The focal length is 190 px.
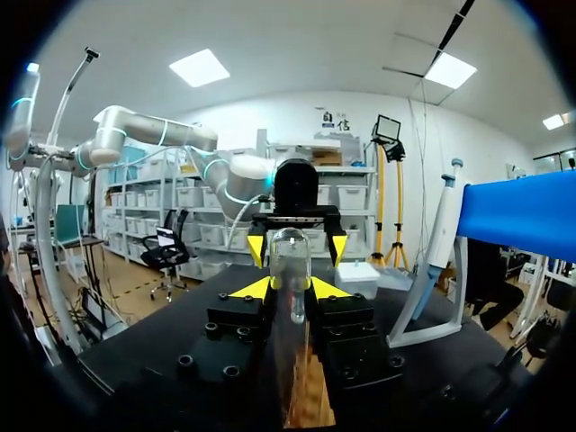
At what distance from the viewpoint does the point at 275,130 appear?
2389mm

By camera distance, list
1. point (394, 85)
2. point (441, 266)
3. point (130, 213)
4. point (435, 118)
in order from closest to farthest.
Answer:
point (441, 266) < point (394, 85) < point (435, 118) < point (130, 213)

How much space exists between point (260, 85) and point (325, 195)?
70.24 inches

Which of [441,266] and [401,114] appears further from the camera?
[401,114]

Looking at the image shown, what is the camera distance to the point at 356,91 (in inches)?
86.92

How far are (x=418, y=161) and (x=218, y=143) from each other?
283.0cm

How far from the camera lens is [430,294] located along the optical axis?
0.38 m

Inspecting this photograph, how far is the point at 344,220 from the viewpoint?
2163mm

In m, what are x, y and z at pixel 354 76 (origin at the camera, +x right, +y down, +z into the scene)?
(0.795, -1.691, 1.883)

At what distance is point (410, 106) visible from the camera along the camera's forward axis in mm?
2085

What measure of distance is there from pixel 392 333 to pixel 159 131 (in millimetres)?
821

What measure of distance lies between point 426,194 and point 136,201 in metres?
4.26

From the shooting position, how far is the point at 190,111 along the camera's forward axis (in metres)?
2.63

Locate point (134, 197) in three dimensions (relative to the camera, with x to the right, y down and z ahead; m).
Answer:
(-2.467, -0.199, 2.230)

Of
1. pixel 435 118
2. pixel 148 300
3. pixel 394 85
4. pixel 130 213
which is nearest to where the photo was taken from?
pixel 148 300

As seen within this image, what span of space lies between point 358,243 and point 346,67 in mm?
2099

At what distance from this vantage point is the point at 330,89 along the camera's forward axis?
7.355 feet

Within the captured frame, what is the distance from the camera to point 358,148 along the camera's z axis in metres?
2.23

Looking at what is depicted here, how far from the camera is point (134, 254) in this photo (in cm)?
229.8

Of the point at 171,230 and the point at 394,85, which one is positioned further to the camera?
the point at 394,85

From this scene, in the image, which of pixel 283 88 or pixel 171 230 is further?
pixel 283 88

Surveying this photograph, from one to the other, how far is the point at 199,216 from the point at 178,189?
0.58 metres

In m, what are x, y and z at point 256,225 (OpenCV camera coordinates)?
(-0.050, 0.022, 0.271)
